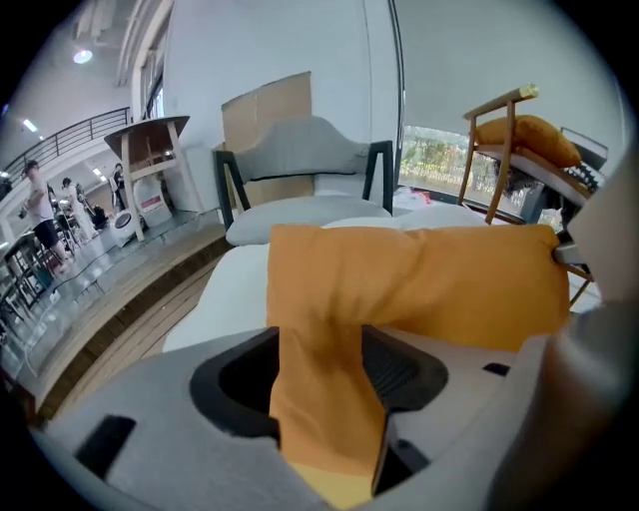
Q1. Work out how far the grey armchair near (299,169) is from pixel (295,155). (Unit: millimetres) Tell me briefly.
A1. 62 mm

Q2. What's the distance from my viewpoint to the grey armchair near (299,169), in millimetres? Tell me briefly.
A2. The camera is 596 mm from the grey armchair near (299,169).

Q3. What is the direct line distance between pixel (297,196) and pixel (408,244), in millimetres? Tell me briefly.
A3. Close to 734 mm.

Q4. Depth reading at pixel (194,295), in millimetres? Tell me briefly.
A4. Depth: 600 mm.

